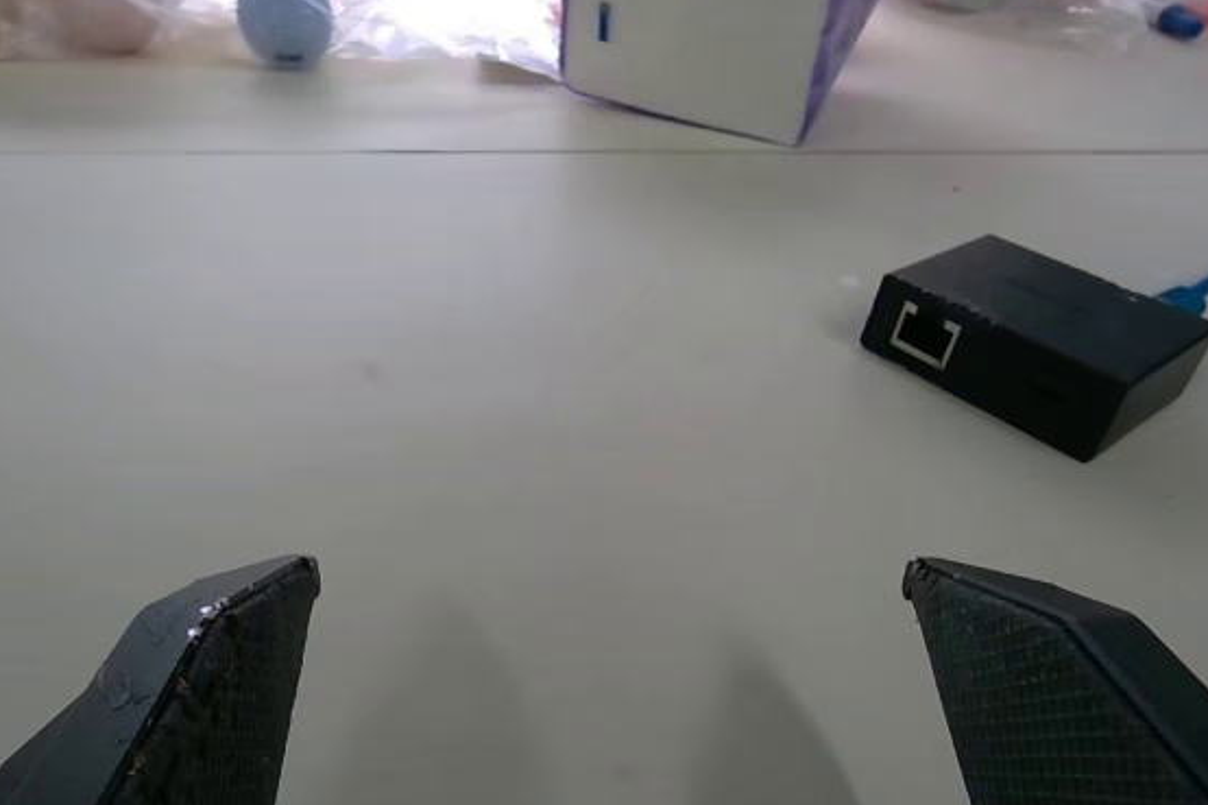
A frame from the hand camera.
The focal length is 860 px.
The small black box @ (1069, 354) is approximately 6.2 cm in width.
